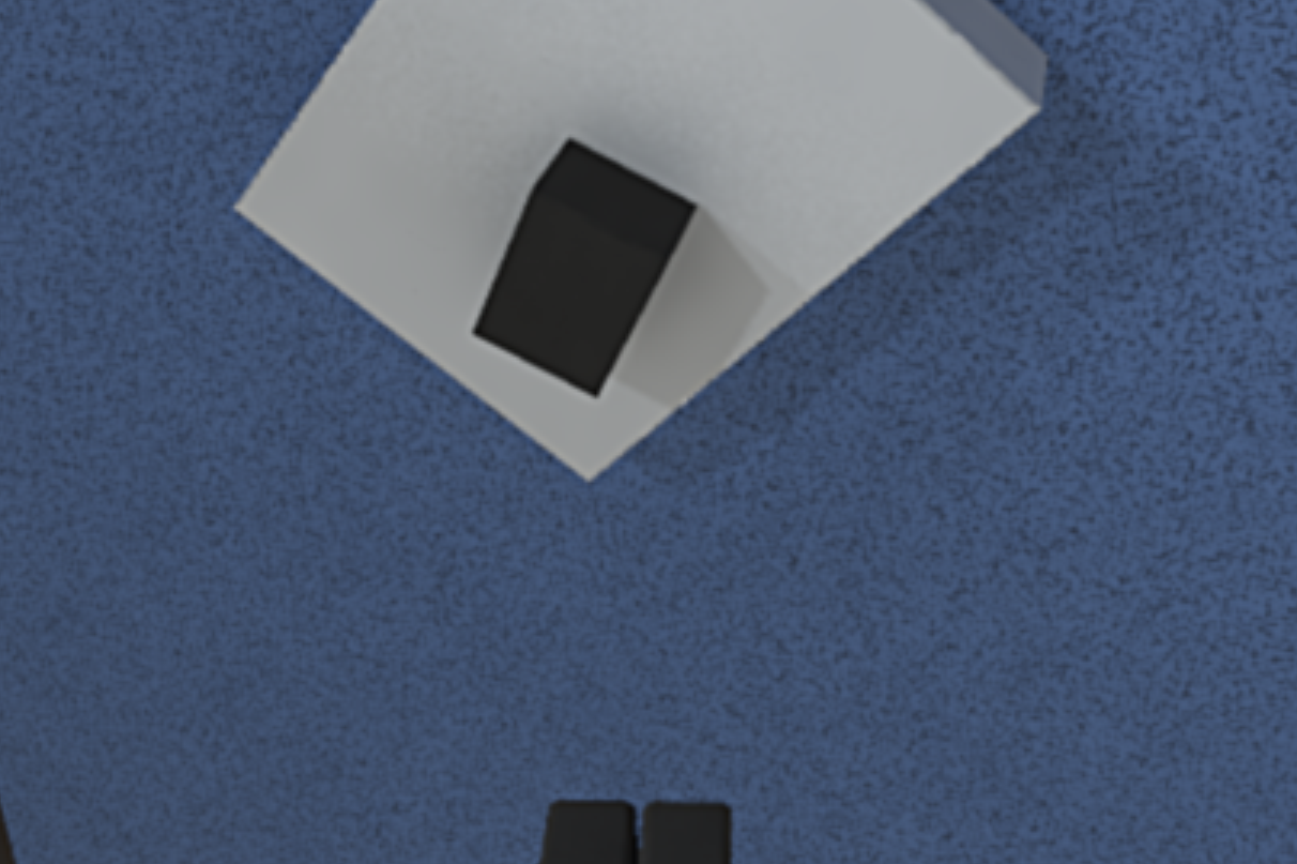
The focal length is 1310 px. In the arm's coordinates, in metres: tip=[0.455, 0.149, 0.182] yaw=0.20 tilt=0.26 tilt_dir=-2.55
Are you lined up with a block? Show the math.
Block: pixel (582, 264)
Going straight down, the gripper lands at: (882, 117)
Gap right in the picture ~ -0.058 m
Gap up in the picture ~ -0.031 m
Picture right, in the arm's axes = (cos(yaw), sin(yaw)) = (cos(0.20), sin(0.20)) = (0.980, 0.199)
Picture up, in the arm's axes = (-sin(yaw), cos(yaw)) = (-0.199, 0.980)
Move = gap right * picture right + gap up * picture up = -0.058 * (0.980, 0.199) + (-0.031) * (-0.199, 0.980) = (-0.051, -0.042) m
Goal = tip + move = (0.455, 0.149) + (-0.051, -0.042) = (0.404, 0.107) m
Distance to move = sqrt((-0.051)**2 + (-0.042)**2) = 0.066 m
Lined up (within 0.02 m)? 0.066 >= 0.02, so no
